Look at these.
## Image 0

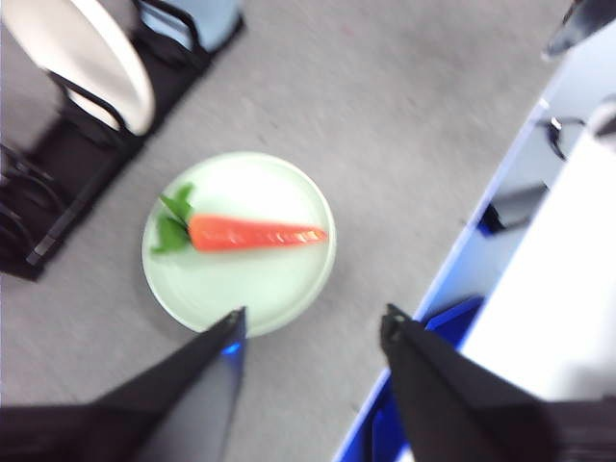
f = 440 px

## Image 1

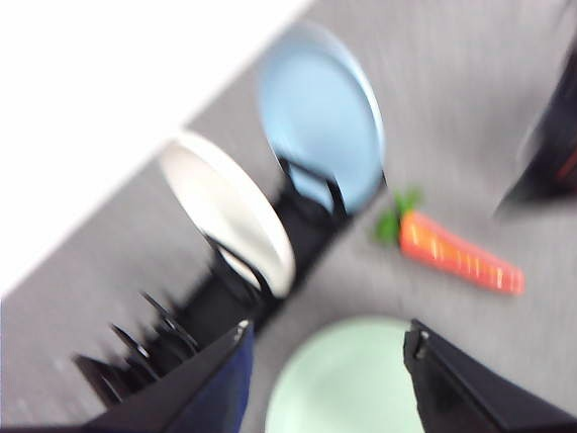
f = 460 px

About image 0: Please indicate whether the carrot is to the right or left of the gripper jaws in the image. Left.
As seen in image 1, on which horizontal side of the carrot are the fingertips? Left.
